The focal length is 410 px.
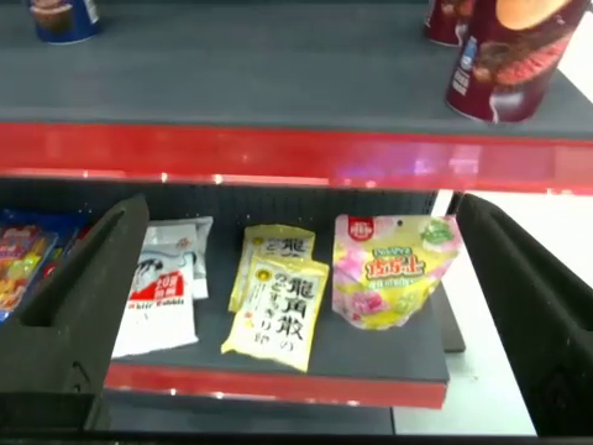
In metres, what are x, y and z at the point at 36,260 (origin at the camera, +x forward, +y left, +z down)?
(0.695, 0.460, 0.067)

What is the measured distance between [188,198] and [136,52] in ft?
1.24

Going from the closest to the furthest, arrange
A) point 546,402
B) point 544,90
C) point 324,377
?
point 546,402 < point 544,90 < point 324,377

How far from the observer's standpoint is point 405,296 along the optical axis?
61.5cm

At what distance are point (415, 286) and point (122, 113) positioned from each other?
0.46 metres

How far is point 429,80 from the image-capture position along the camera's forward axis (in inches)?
13.94

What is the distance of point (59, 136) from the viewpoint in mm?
299

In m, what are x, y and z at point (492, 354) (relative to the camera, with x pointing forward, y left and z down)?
(1.193, -0.555, 0.375)

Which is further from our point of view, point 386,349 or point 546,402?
point 386,349

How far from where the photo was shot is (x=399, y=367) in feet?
2.03

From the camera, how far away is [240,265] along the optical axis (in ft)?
2.38

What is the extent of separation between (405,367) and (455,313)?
73.7cm

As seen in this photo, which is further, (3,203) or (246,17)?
(3,203)

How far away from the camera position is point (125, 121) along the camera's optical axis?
298 millimetres

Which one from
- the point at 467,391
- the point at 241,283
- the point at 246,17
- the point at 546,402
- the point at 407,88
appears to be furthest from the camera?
the point at 467,391

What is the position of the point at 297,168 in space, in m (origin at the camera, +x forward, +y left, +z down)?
(0.304, -0.001, -0.039)

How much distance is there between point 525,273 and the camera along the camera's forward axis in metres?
0.10

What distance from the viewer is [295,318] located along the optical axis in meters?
0.64

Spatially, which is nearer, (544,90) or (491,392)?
(544,90)

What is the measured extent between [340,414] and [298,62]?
0.83 meters

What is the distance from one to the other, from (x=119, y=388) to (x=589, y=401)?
0.68m

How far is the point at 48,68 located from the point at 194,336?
16.51 inches

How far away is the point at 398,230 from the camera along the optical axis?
1.814 feet
